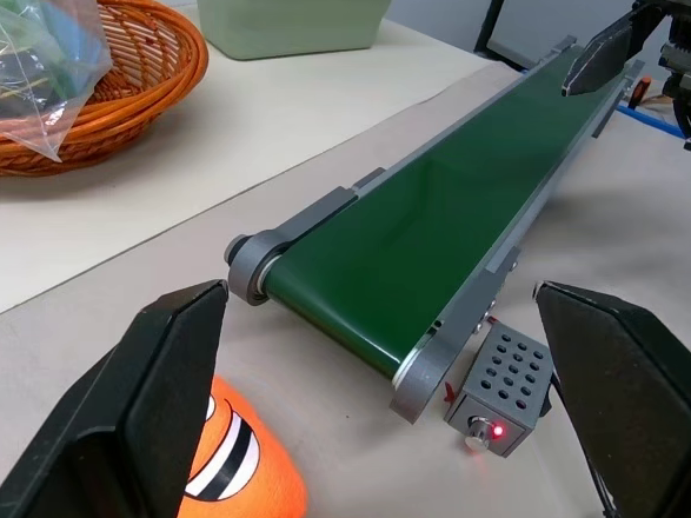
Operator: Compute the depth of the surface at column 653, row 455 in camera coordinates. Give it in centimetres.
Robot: Somewhere near 6.6 cm.
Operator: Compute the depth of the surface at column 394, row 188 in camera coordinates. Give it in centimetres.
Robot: Maybe 28.9 cm.
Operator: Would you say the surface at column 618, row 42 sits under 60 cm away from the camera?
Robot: yes
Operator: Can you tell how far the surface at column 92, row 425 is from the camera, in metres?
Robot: Somewhere near 0.057 m.
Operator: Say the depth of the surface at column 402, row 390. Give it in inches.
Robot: It's roughly 7.5 in from the lens.
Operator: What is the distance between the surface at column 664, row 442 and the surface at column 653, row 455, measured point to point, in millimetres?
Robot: 3 mm or so.
